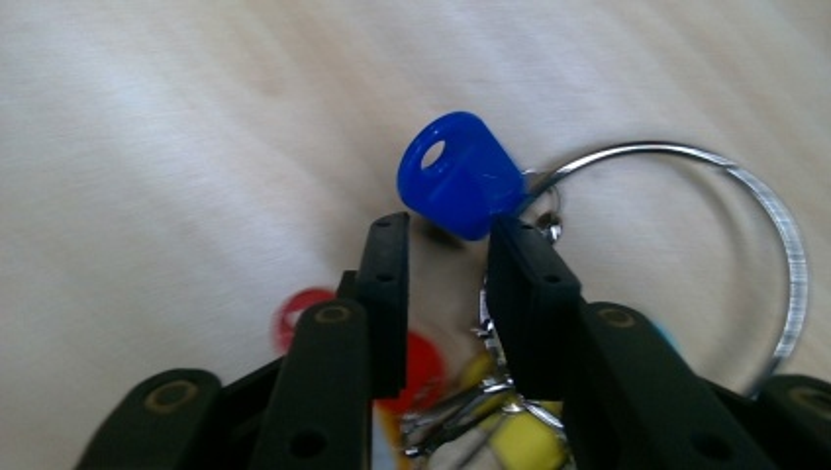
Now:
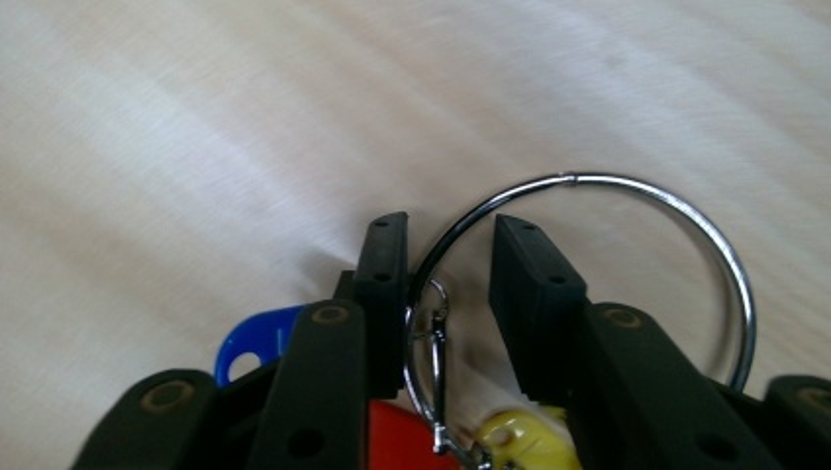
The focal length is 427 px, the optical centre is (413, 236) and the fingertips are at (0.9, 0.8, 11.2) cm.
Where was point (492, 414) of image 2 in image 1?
[475, 352]
